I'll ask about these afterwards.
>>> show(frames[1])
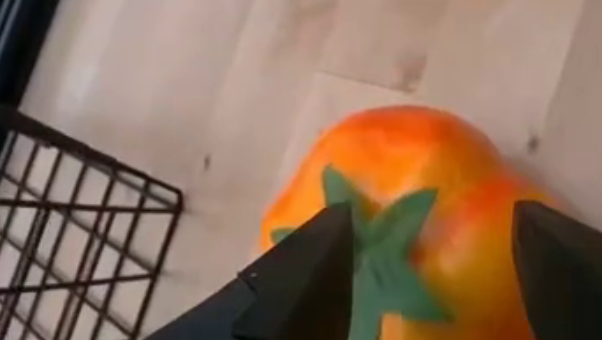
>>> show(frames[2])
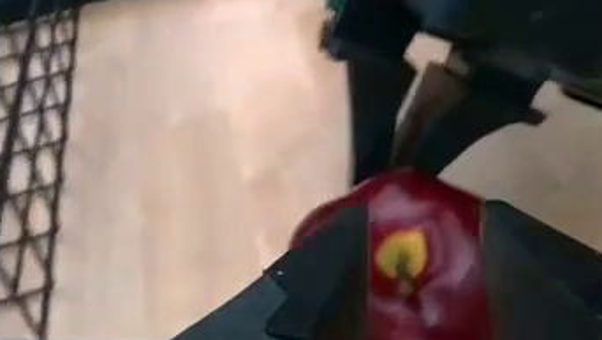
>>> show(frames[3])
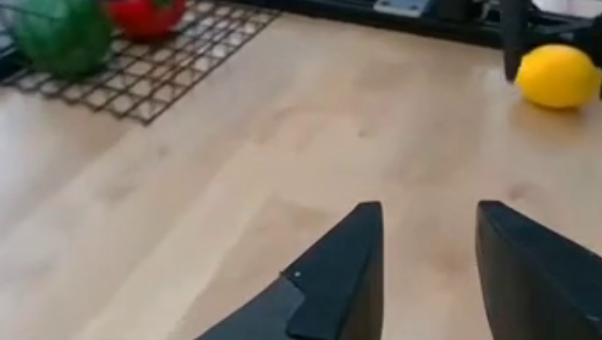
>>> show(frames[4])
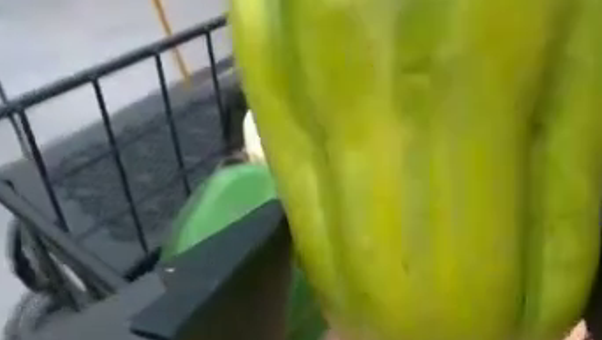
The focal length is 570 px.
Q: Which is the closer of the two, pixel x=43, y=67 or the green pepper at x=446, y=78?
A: The green pepper at x=446, y=78 is closest.
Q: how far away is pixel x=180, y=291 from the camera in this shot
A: Looks like 75 mm.
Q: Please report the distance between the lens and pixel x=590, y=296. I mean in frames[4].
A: Depth: 85 mm.
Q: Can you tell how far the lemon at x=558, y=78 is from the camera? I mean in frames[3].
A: It's roughly 452 mm from the lens.
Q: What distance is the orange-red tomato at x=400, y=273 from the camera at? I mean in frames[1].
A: Its depth is about 119 mm.
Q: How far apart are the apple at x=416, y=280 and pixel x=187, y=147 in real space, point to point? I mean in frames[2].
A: It's about 189 mm.
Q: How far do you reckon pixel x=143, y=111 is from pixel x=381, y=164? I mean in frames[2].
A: My estimate is 168 mm.
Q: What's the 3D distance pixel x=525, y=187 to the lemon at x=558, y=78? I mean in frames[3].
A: I get 115 mm.
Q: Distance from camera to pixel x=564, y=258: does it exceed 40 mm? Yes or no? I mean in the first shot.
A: yes
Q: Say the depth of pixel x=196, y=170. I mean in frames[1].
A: Depth: 255 mm.
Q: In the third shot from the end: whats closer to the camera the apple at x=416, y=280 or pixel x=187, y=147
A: The apple at x=416, y=280 is the nearer one.
